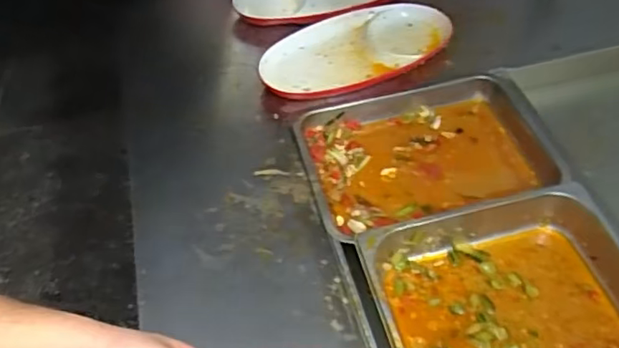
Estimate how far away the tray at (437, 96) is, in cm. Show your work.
Endpoints: (309, 185), (541, 119)
Physical span ≈ 35.4 cm
Span in pixels = √((541 − 309)² + (185 − 119)²) = 241 px
Focal length ≈ 570 px
Depth = focal length × physical span ÷ span in pixels = 570 × 35.4 ÷ 241 = 83.7 cm
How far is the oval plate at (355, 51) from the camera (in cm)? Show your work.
Endpoints: (262, 81), (450, 18)
Physical span ≈ 33.3 cm
Span in pixels = √((450 − 262)² + (81 − 18)²) = 198 px
Depth = focal length × physical span ÷ span in pixels = 570 × 33.3 ÷ 198 = 95.9 cm
